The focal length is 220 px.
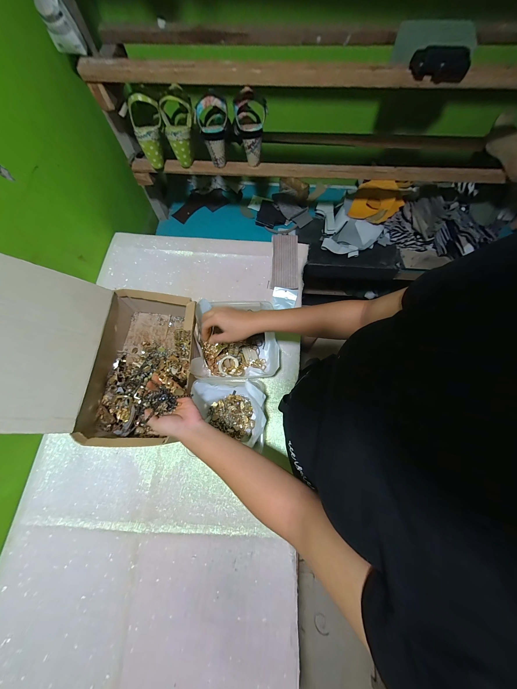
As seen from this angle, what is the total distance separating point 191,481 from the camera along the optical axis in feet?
1.62

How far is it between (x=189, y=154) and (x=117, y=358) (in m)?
0.60

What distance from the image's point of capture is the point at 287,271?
2.170 ft

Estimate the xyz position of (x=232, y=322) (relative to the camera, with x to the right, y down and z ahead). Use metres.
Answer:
(-0.049, -0.040, 0.408)

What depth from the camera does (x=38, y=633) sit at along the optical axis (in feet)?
1.35

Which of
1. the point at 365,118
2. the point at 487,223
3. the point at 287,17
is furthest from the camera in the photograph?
the point at 487,223

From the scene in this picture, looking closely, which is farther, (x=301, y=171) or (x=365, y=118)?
(x=365, y=118)

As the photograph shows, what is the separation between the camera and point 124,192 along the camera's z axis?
2.402 ft

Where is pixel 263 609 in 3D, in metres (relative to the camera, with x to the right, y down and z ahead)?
(0.010, 0.511, 0.422)

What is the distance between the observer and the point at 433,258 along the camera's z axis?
83.4 centimetres

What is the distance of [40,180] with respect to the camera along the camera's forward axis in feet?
1.59

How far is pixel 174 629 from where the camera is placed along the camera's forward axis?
1.361 ft

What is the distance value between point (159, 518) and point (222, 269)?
64.4 cm

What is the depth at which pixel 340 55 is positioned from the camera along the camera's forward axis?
22.09 inches

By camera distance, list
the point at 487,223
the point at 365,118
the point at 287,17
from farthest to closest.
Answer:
the point at 487,223 → the point at 365,118 → the point at 287,17

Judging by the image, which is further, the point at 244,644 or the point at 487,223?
the point at 487,223

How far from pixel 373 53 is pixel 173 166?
0.58 m

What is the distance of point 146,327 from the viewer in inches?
24.01

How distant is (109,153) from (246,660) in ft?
4.12

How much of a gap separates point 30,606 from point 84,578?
3.84 inches

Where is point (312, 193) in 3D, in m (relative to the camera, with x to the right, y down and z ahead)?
(0.248, -0.694, 1.008)

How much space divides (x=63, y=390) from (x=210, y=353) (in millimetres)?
295
